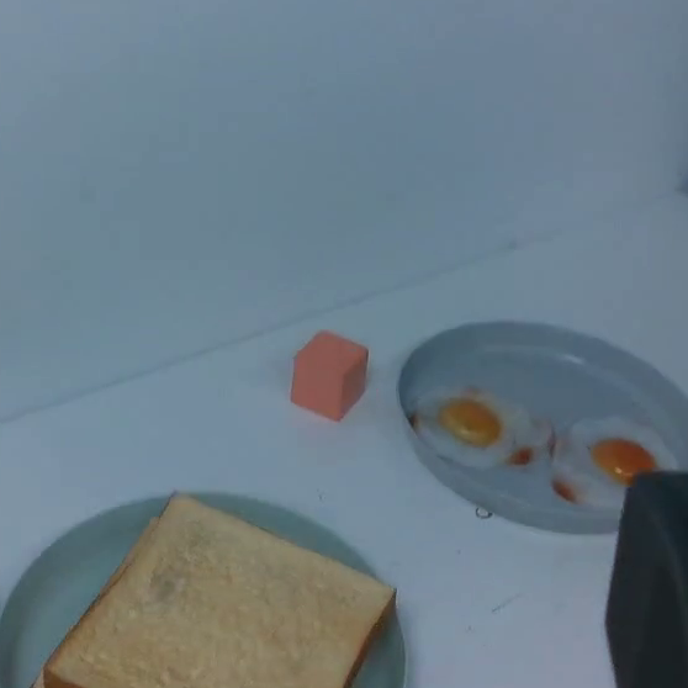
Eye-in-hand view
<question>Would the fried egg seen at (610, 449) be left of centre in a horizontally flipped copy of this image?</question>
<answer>yes</answer>
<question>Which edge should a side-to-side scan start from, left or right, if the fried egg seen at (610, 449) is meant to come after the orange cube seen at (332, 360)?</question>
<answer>left</answer>
